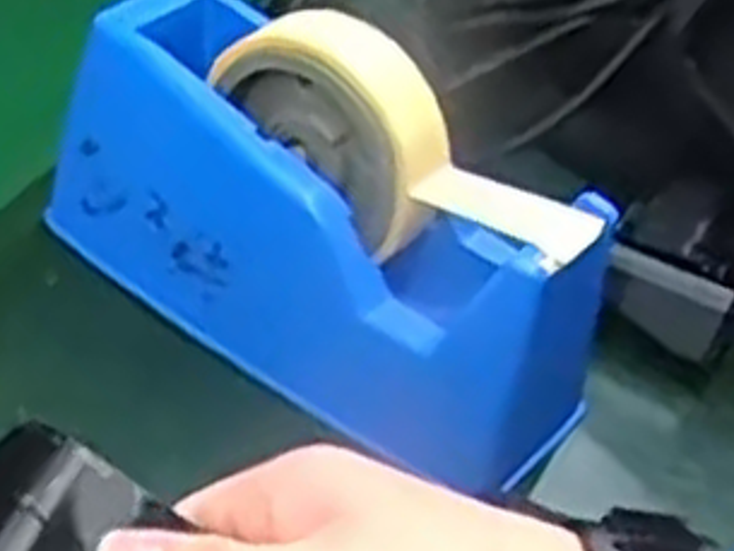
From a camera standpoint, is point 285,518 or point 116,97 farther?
point 116,97

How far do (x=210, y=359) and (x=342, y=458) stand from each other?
15.5 cm

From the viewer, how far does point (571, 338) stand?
0.490 meters

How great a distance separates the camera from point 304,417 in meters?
0.527

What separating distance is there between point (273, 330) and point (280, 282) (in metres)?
0.019

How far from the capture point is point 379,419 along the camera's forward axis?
512 millimetres

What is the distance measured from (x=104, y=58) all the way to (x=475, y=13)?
205 mm

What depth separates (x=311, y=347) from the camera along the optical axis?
1.685 ft

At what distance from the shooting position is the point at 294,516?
38.2 centimetres

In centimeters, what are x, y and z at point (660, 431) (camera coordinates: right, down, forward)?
(10.5, 5.6, 55.5)

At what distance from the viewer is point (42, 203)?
0.573 m

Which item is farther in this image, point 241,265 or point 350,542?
point 241,265

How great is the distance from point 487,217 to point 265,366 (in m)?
0.099

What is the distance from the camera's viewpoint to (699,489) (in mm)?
542

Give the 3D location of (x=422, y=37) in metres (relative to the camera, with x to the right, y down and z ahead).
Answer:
(0.024, -0.106, 0.685)

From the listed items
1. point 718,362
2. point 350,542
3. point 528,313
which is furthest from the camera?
point 718,362

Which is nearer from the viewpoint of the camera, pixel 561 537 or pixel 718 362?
pixel 561 537

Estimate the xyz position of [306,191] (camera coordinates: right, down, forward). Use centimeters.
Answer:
(-2.0, -2.7, 49.8)

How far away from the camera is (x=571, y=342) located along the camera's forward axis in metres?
0.490

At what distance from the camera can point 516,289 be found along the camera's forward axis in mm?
462

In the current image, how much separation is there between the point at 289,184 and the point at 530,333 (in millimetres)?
94

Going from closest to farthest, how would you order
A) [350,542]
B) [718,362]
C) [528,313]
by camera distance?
[350,542] → [528,313] → [718,362]

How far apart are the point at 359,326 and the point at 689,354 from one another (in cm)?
13.7
